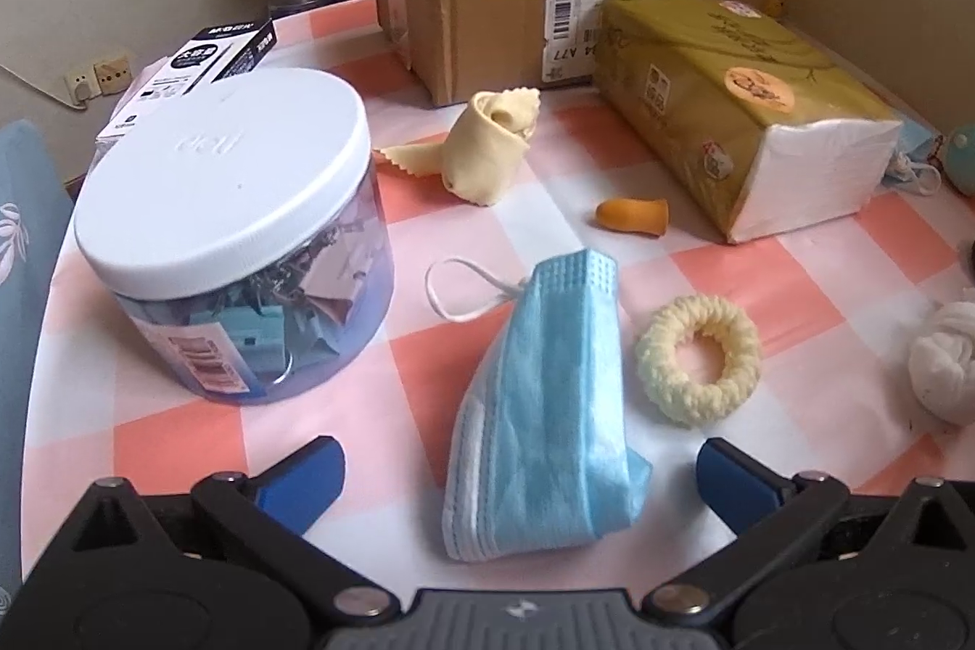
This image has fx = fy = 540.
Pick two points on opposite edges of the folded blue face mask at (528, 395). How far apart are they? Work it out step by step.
Physical span ~ 6.5 cm
Edge pixels: (513, 306), (555, 549)
Apparent span = sqrt((555 - 513)**2 + (549 - 306)**2) = 247 px
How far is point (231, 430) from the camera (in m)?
0.157
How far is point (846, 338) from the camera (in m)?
0.184
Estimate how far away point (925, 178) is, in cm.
26.0
